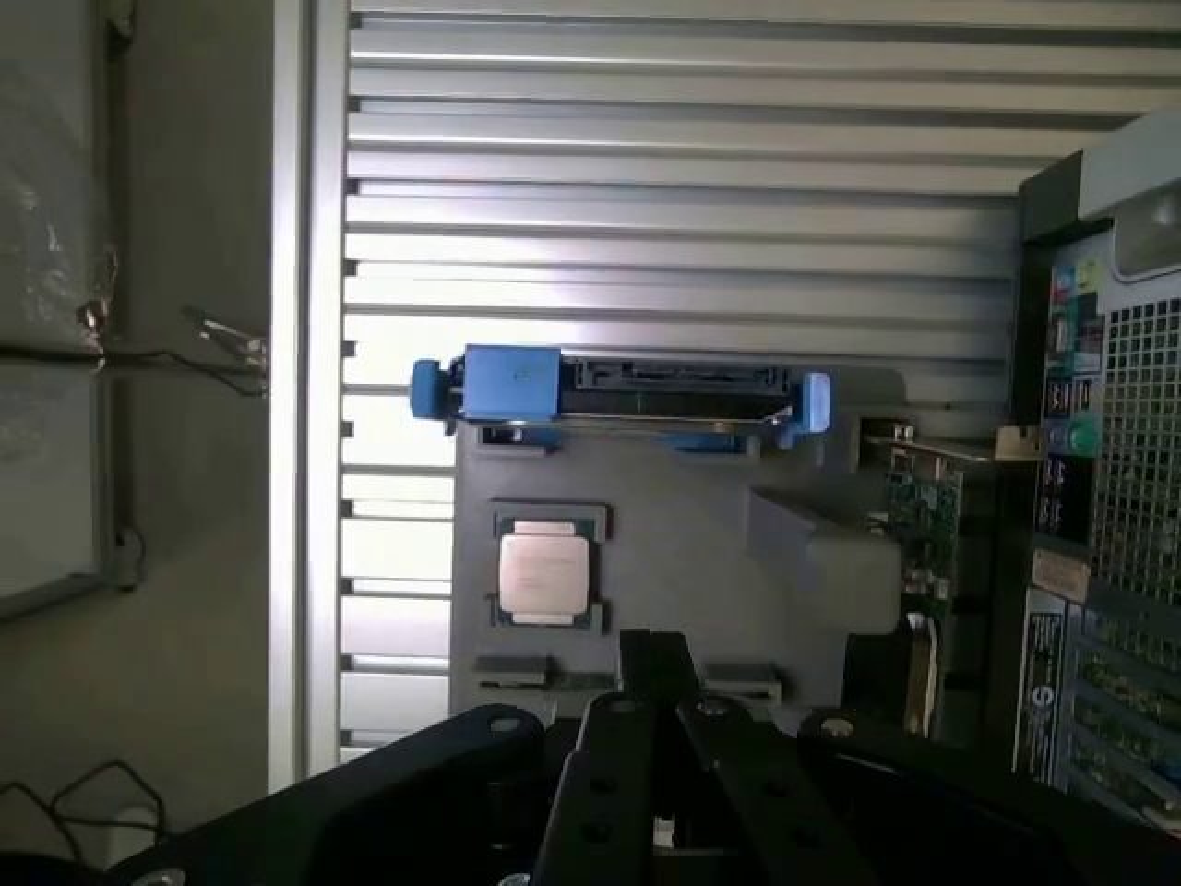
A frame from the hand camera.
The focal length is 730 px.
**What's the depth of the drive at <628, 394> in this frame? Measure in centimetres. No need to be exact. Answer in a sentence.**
The camera sees the drive at <628, 394> at a depth of 21 centimetres.

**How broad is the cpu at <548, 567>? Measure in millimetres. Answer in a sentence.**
The cpu at <548, 567> is roughly 43 millimetres across.

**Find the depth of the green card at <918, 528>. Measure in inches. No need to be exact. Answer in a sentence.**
The estimated depth of the green card at <918, 528> from the camera is 12 inches.

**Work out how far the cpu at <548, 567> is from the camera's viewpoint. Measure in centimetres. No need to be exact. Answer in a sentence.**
Measured from the camera, the cpu at <548, 567> is 34 centimetres away.

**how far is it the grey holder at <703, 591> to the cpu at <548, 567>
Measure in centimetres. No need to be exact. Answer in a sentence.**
The segment joining the grey holder at <703, 591> and the cpu at <548, 567> has a length of 8 centimetres.

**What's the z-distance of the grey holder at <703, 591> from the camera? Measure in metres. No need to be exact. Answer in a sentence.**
The estimated depth of the grey holder at <703, 591> from the camera is 0.36 metres.

